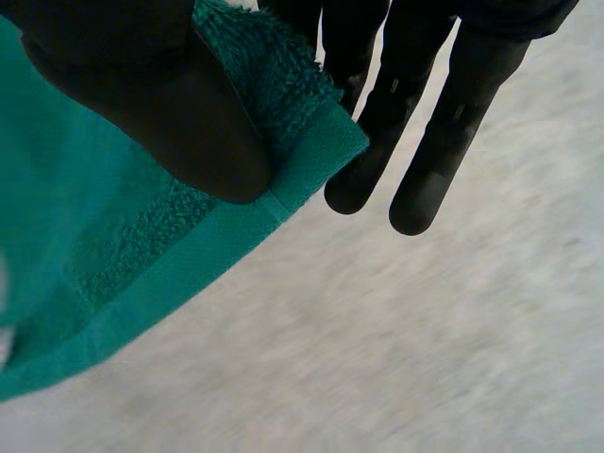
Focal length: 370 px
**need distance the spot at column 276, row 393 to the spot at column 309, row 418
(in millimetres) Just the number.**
60

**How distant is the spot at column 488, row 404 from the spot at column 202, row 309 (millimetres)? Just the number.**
464

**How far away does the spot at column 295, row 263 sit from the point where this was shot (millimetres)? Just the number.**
556

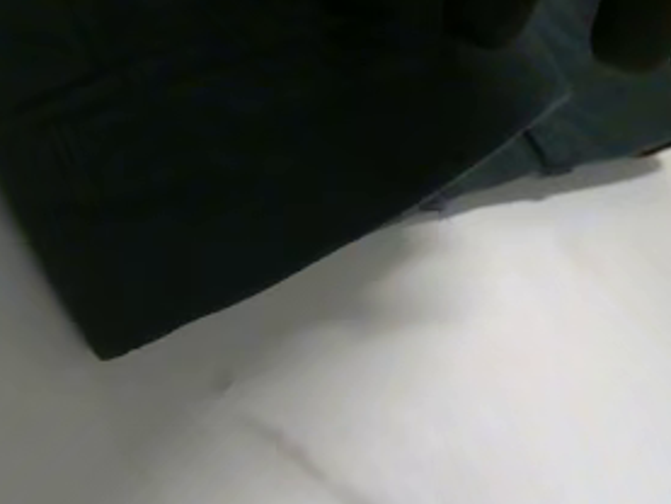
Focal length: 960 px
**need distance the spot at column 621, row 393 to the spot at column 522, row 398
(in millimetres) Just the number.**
51

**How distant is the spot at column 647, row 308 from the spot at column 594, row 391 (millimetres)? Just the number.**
72

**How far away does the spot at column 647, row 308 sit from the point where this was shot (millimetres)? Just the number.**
316

